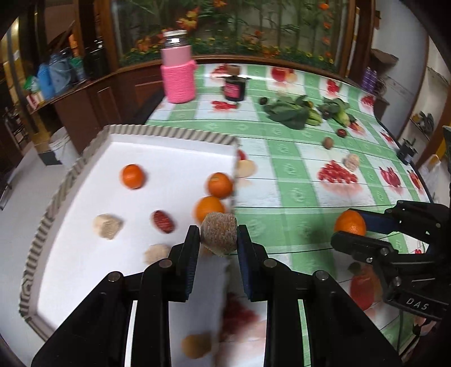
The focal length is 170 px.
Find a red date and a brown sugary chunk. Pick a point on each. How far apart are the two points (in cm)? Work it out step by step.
Red date: at (163, 222), depth ≈ 17.4 cm
Brown sugary chunk: at (218, 228), depth ≈ 11.1 cm
Gap across the image ≈ 5.8 cm
Depth gap = 17.4 − 11.1 = 6.3 cm
Total distance = √(gap across the image² + depth gap²) = √(5.8² + 6.3²) = 8.6 cm
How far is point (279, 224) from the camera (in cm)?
19.5
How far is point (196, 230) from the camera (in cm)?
11.4
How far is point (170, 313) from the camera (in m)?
0.13
